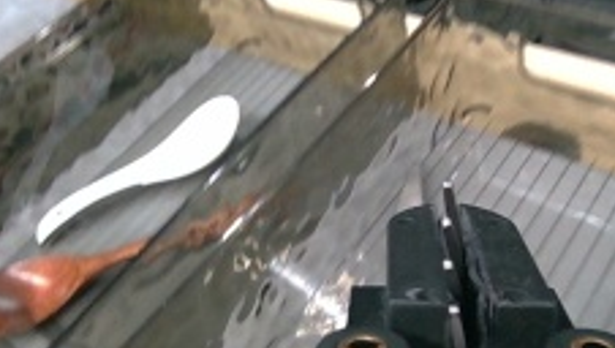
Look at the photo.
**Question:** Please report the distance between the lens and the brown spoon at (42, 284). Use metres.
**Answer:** Its depth is about 0.315 metres.

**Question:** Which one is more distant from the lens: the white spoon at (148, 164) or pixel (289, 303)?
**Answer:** I'd go with the white spoon at (148, 164).

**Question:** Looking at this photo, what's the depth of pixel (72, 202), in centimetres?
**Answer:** Looks like 35.5 centimetres.

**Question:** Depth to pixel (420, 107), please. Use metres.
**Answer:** Pixel (420, 107) sits about 0.298 metres away.

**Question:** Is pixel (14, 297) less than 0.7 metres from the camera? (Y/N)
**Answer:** Y

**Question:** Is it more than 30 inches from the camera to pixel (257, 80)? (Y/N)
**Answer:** N

